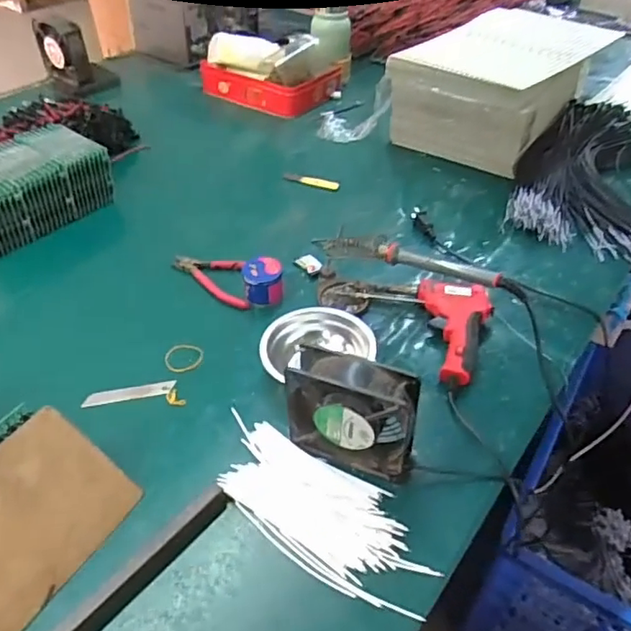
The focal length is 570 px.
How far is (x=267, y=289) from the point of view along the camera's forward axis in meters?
0.741

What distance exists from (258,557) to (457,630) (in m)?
0.730

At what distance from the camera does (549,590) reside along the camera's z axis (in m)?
0.830

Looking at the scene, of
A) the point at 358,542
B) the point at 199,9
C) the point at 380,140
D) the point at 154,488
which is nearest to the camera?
the point at 358,542

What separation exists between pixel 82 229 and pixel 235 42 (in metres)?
0.514

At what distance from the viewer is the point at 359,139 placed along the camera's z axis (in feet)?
3.427

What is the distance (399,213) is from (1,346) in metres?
0.593

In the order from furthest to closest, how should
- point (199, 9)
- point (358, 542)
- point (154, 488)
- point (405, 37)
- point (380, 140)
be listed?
point (405, 37), point (199, 9), point (380, 140), point (154, 488), point (358, 542)

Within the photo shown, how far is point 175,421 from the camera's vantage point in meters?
0.623

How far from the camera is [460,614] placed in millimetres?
1057

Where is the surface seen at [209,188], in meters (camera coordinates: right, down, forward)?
(-0.186, -0.222, 1.001)

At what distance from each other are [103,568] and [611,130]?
1043mm

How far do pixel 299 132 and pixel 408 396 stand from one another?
762 mm

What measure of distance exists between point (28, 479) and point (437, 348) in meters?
0.454

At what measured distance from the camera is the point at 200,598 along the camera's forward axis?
0.489 metres

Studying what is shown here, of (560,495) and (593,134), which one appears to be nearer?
(593,134)

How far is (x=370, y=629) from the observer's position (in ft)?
1.497

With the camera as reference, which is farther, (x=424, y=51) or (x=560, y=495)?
(x=560, y=495)

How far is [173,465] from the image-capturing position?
583mm

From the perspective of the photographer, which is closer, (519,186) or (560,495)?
(519,186)

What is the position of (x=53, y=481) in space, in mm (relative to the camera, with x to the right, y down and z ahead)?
(-236, 150, 519)

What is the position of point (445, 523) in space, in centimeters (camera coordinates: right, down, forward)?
(12.2, 19.4, 53.6)

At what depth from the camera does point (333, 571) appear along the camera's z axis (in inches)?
19.55
